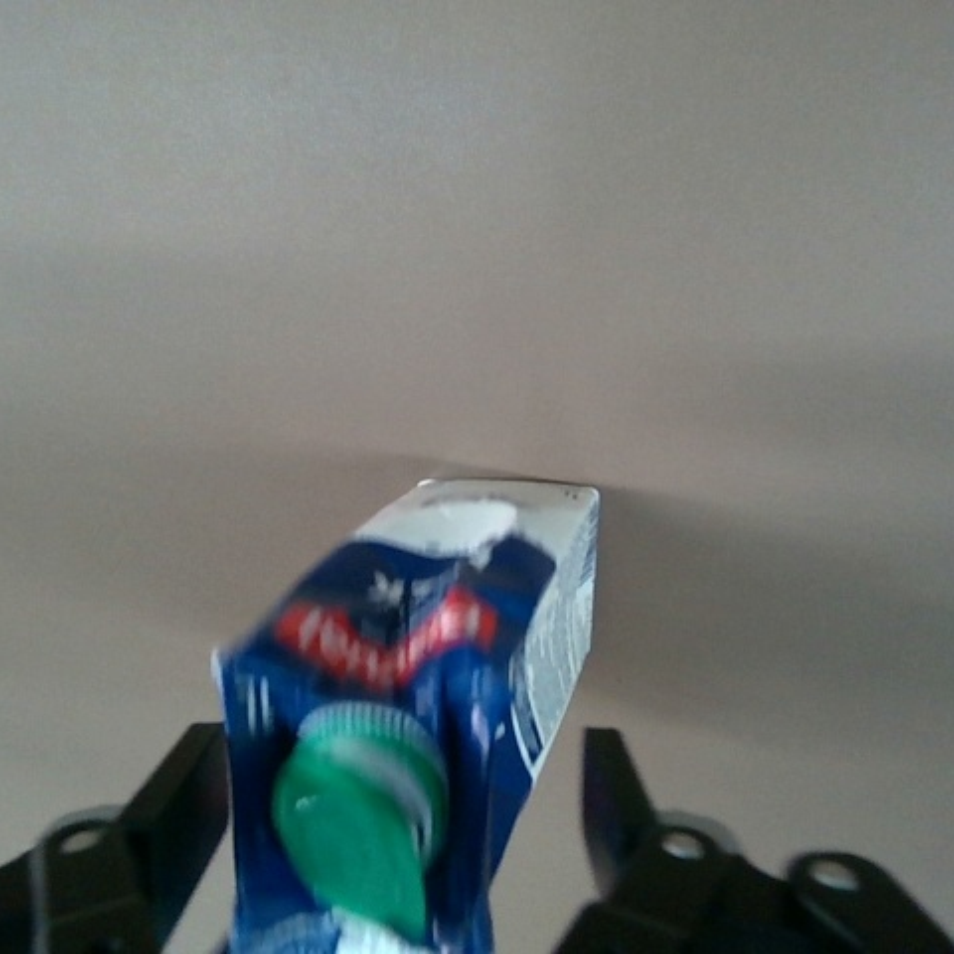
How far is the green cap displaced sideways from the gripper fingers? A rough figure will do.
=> left: 6 mm
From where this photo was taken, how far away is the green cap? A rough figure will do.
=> 128 mm
